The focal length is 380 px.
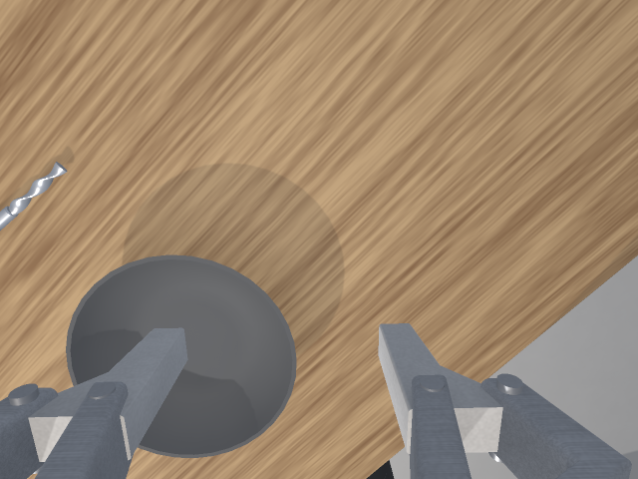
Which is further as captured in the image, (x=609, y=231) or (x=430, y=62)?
(x=609, y=231)

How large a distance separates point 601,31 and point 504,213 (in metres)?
0.13

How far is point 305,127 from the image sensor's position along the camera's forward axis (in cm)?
25.0

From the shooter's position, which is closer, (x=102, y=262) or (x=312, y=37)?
(x=312, y=37)

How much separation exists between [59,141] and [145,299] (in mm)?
119

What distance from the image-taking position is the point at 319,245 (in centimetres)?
27.0

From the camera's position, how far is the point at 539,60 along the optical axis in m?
0.24

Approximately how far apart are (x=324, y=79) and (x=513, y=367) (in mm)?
1100

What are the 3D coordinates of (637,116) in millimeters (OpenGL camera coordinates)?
(214, 83, -254)

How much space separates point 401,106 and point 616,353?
1212 mm

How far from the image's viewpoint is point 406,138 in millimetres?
254

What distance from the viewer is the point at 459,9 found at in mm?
235

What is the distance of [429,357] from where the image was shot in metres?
0.09

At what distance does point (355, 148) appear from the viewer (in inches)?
10.01

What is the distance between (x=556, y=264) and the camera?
0.914ft

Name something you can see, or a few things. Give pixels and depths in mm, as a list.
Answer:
- bowl [221, 349]: 284 mm

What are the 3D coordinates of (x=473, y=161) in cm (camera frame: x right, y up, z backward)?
(10.5, 5.4, -25.9)
